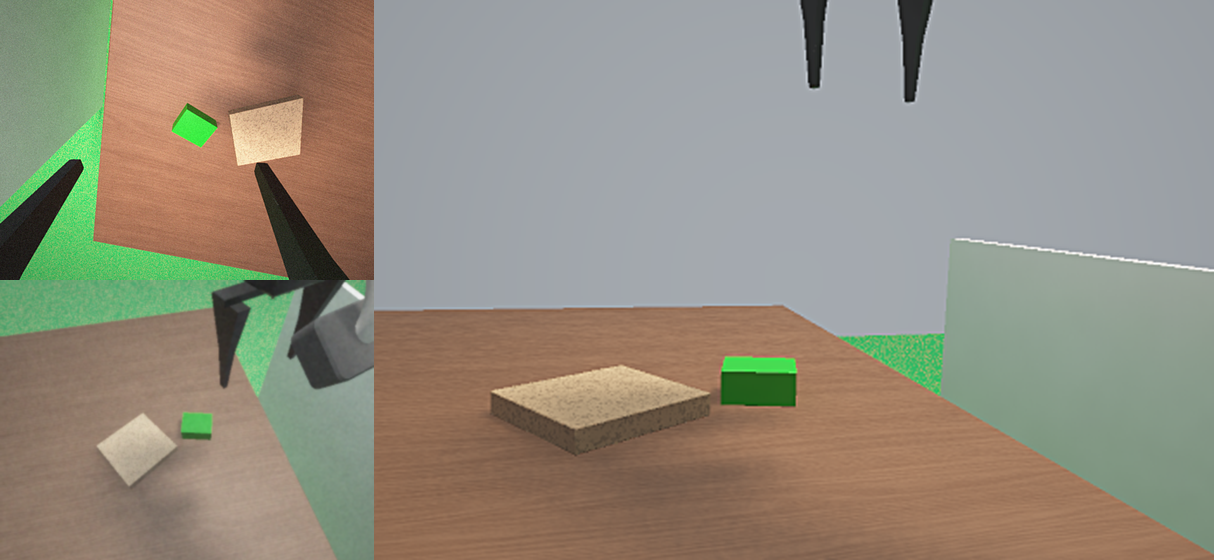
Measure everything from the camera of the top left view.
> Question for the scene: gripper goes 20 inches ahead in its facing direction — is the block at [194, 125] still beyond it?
no
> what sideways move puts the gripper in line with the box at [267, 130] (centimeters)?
Probably 16.0 centimeters right.
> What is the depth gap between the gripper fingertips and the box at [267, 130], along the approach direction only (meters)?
Roughly 0.245 meters.
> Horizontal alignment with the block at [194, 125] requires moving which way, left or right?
Hmm, right.
